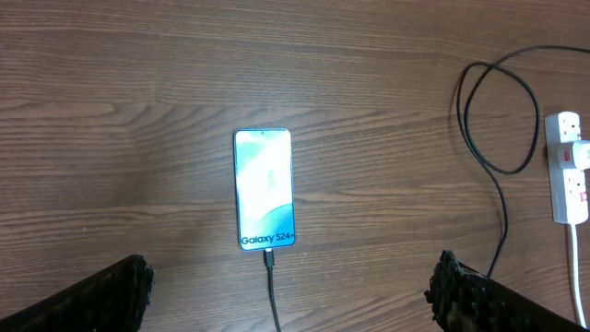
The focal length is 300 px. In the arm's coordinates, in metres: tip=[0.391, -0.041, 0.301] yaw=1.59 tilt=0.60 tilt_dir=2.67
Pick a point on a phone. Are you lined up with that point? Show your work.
Phone: pixel (261, 144)
Spot straight below the gripper: (222, 206)
Error right in the picture ≈ 0.048 m
Error up in the picture ≈ 0.081 m
Picture right, in the arm's axes = (cos(yaw), sin(yaw)) = (cos(1.59), sin(1.59)) = (-0.019, 1.000)
Picture up, in the arm's axes = (-sin(yaw), cos(yaw)) = (-1.000, -0.019)
Move = error right × picture right + error up × picture up = 0.048 × (-0.019, 1.000) + 0.081 × (-1.000, -0.019) = (-0.082, 0.046) m
New position = tip + move = (0.391, -0.041) + (-0.082, 0.046) = (0.309, 0.005) m
Length of the move = √((-0.082)² + 0.046²) = 0.094 m
Lined up (within 0.02 m)? 0.094 ≥ 0.02, so no
